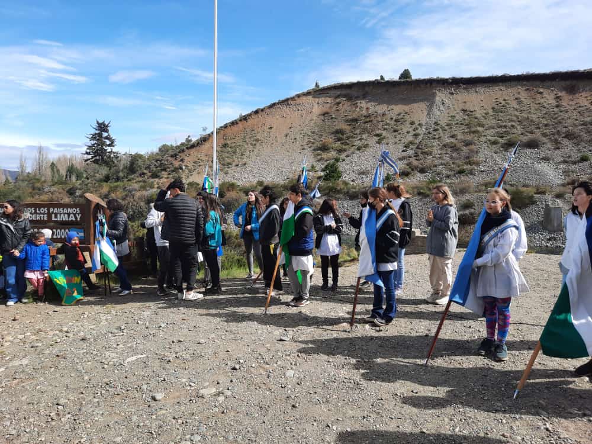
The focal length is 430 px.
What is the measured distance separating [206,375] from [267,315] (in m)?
2.03

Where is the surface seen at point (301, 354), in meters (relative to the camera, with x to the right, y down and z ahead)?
(0.06, 1.49, 4.85)

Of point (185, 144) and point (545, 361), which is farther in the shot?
point (185, 144)

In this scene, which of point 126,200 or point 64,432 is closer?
point 64,432

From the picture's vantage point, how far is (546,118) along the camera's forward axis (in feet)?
158

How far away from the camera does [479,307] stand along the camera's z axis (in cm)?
470

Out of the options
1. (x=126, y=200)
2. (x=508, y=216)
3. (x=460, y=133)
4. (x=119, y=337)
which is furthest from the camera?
(x=460, y=133)

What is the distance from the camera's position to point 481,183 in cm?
3338

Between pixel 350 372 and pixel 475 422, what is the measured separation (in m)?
1.29

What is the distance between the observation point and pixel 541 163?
37.1m

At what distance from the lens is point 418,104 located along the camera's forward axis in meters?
57.4

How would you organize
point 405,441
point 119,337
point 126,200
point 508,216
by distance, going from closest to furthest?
point 405,441, point 508,216, point 119,337, point 126,200

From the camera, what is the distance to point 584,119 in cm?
4591

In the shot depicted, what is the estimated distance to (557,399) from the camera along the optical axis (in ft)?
12.4

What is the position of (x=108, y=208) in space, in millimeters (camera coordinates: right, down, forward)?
(-3370, -250, 7773)

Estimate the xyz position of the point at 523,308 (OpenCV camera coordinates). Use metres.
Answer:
(3.56, 1.36, 6.76)

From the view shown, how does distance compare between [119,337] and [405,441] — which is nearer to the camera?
[405,441]

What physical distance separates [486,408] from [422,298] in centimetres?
384

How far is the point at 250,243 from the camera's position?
8430mm

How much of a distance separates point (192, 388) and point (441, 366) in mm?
2529

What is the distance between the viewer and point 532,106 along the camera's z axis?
51219mm

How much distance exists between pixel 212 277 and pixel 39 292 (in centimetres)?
288

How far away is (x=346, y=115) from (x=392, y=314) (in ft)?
182
